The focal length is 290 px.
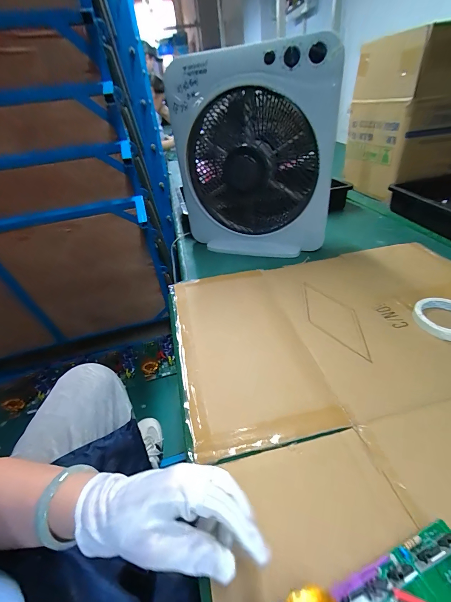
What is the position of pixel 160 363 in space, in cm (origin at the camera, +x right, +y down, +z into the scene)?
(-25.1, 24.0, 110.0)

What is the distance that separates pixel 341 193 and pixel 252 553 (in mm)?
976

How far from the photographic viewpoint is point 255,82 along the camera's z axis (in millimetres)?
562

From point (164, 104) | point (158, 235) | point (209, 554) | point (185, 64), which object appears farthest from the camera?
point (164, 104)

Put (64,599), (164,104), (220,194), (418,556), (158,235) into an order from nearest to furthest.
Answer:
(418,556)
(64,599)
(220,194)
(158,235)
(164,104)

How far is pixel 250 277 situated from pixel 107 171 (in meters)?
0.48

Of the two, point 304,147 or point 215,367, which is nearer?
point 215,367

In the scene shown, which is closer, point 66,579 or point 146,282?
point 66,579

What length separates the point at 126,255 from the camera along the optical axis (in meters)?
0.87

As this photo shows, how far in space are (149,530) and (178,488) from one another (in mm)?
35

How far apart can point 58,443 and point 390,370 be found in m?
0.52

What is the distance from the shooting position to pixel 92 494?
0.26 metres

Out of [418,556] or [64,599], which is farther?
[64,599]

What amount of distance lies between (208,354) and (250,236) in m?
0.40

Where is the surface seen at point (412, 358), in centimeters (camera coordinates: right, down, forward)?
(27.9, 8.6, 42.5)

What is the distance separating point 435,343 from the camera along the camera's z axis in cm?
44.5

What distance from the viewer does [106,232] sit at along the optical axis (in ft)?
2.64

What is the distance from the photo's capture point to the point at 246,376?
1.443ft

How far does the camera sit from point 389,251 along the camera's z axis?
693mm

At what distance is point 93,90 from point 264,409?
2.511 feet

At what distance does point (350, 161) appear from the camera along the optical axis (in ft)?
3.38

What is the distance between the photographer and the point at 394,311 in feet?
1.69

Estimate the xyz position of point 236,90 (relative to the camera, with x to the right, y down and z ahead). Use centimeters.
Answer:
(2.3, -44.1, 59.9)
